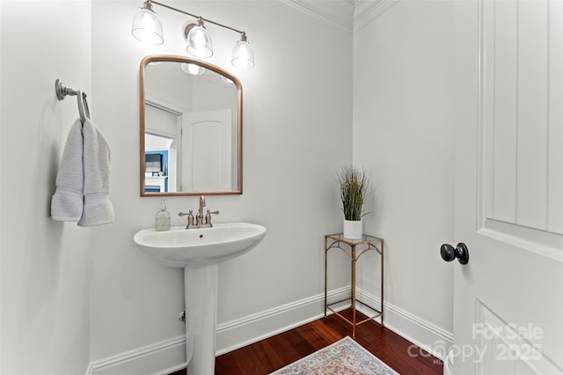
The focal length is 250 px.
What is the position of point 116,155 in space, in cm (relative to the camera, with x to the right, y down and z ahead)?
(-87, -17, 130)

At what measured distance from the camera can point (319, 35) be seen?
199 cm

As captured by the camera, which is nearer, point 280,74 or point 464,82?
point 464,82

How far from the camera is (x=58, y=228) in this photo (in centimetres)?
82

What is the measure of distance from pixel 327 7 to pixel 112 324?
8.55ft

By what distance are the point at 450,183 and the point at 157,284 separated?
1.80 m

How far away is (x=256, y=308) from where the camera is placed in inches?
67.4

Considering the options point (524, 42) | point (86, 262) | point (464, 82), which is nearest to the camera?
point (524, 42)

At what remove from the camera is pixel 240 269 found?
1654 mm

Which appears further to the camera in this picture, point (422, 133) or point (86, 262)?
point (422, 133)

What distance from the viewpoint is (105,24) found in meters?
1.27

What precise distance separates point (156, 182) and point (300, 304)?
1.35m

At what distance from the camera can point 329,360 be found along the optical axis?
58.8 inches

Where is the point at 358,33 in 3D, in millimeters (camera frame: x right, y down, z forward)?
(663, -1326, 2129)

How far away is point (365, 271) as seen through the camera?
80.4 inches

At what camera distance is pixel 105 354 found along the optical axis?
4.19 feet

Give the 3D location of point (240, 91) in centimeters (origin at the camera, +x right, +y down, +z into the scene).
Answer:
(-27, -63, 162)

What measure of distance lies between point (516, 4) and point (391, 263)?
1654 mm

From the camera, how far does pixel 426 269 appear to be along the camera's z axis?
1614 millimetres

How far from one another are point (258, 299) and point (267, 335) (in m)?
0.28

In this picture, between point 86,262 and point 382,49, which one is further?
point 382,49

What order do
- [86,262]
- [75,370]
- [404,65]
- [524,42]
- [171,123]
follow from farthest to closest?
[404,65] → [171,123] → [86,262] → [75,370] → [524,42]

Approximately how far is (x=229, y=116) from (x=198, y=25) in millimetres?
513
